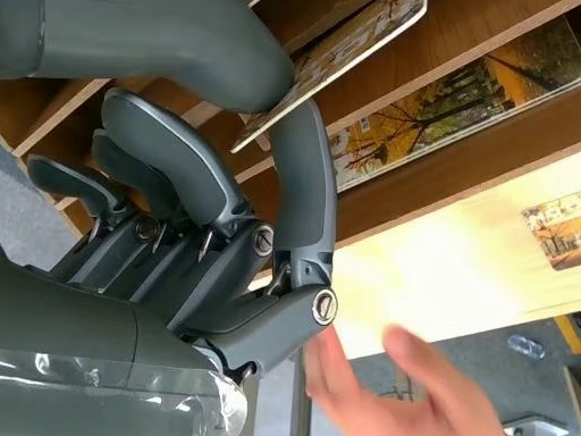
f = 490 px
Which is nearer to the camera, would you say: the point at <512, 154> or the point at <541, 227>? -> Depth-wise, of the point at <512, 154> and the point at <541, 227>, the nearer is the point at <512, 154>.
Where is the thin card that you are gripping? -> Between your thumb and finger
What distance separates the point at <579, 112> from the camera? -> From where the picture was taken, the point at <579, 112> is about 127 mm away.
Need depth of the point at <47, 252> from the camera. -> Looking through the camera, the point at <47, 252> is about 1475 mm away.
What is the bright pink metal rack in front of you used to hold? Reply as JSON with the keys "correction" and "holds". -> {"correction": "The rack is brown and looks wooden, not bright pink metal", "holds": "picture cards"}
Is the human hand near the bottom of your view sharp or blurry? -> Blurry
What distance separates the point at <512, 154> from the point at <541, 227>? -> A straight line from the point at <512, 154> to the point at <541, 227> would be 278 mm long.
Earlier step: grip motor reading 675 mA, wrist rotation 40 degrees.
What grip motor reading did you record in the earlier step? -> The grip motor reading was 675 mA.
